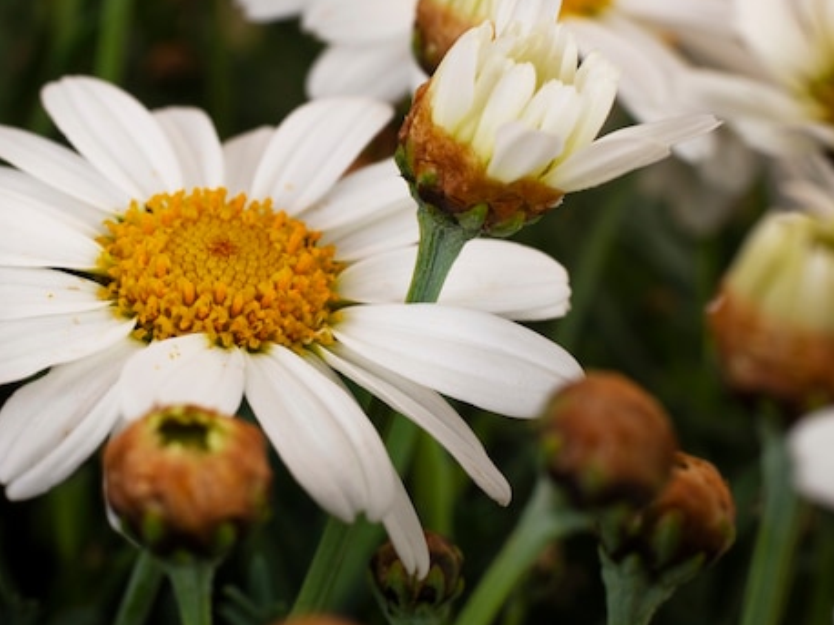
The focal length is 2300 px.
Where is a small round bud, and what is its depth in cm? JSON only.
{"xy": [186, 481], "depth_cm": 12.8}
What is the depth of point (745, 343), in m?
0.129
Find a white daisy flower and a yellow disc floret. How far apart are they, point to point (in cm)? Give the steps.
White daisy flower: pixel (208, 292), depth: about 16.1 cm
Yellow disc floret: pixel (219, 272), depth: about 16.4 cm
Difference in the image plane: about 0.2 cm
Depth difference = 16.4 - 16.1 = 0.3 cm
Straight-line distance = sqrt(difference in the image plane^2 + depth difference^2) = sqrt(0.2^2 + 0.3^2) = 0.4 cm
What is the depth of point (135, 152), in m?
0.174
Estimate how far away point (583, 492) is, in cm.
12.7
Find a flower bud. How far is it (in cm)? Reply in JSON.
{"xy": [798, 310], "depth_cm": 12.7}
